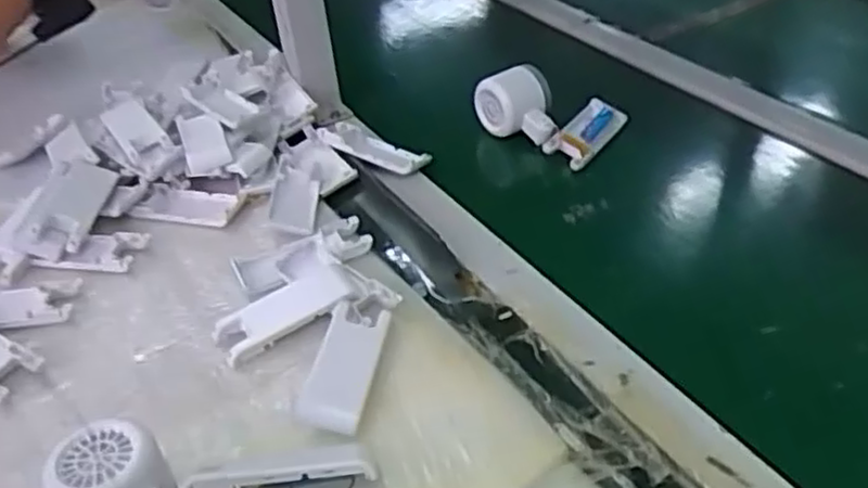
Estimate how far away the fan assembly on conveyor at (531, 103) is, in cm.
75.1
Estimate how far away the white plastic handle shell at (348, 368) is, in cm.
51.4
